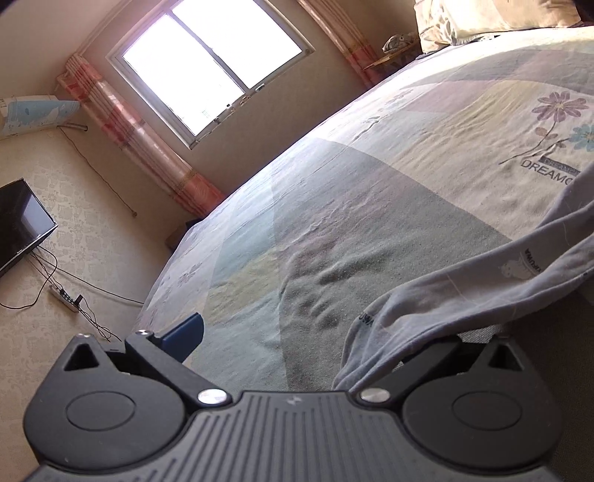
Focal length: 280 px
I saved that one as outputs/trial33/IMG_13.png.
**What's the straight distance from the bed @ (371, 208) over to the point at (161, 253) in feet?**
7.1ft

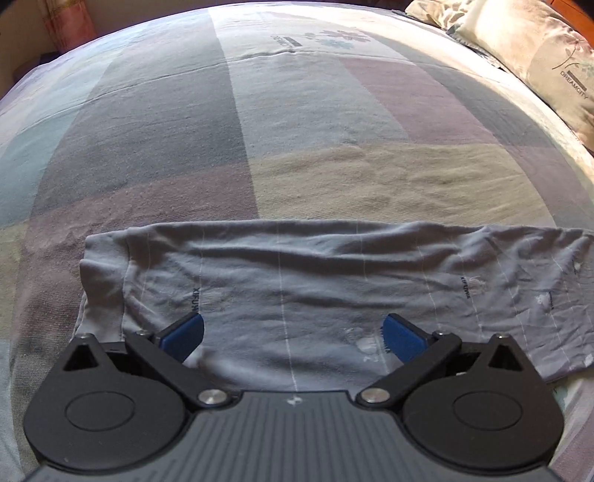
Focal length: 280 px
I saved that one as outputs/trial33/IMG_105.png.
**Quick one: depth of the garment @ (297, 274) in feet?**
0.6ft

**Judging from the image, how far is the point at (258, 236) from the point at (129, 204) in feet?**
0.4ft

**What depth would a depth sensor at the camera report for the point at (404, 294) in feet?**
0.6ft

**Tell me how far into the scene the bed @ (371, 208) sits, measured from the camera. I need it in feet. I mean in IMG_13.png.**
1.2ft

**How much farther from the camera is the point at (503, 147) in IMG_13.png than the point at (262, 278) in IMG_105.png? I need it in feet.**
0.3ft

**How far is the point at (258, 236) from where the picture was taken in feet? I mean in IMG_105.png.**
0.6ft

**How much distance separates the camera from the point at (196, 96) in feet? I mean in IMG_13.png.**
7.0ft

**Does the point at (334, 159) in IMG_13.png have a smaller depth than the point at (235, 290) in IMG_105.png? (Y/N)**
N

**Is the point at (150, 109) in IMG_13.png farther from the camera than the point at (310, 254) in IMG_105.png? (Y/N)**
Y

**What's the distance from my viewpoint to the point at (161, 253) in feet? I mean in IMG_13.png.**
7.1ft

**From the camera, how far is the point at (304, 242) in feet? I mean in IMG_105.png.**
0.6ft

